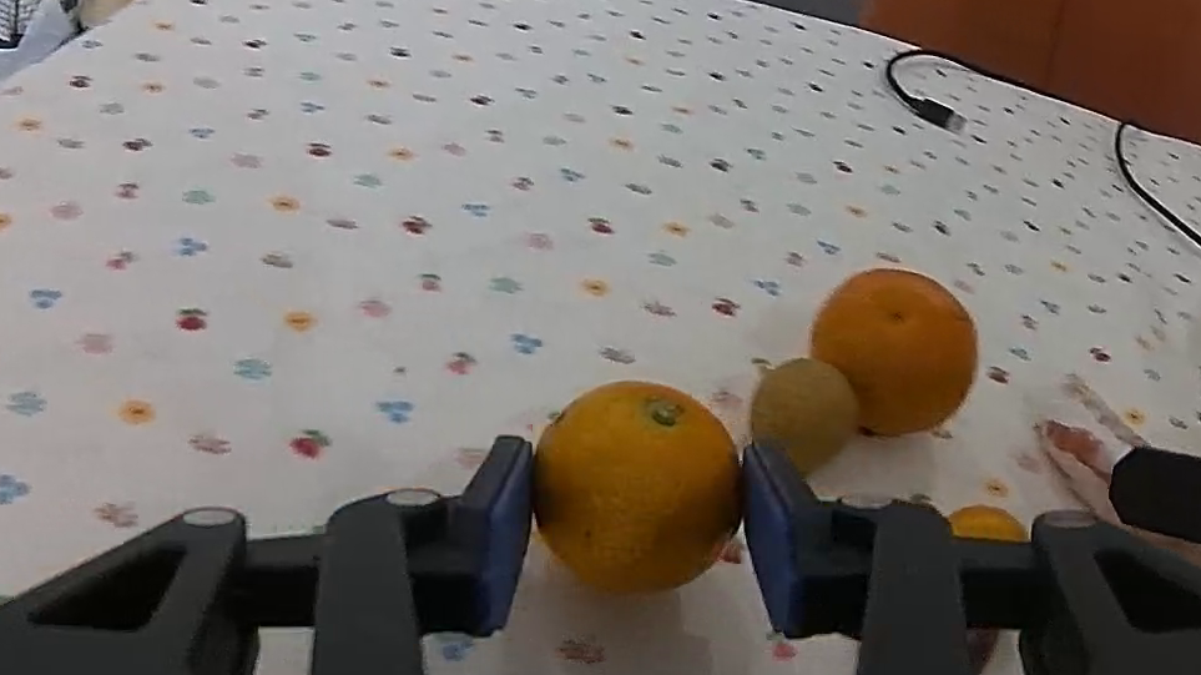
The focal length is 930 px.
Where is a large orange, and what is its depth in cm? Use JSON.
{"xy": [891, 332], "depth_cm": 21.4}
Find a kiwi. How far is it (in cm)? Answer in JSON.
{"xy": [808, 411], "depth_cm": 20.0}
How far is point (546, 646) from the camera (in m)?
0.15
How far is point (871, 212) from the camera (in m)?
0.33
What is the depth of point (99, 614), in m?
0.07
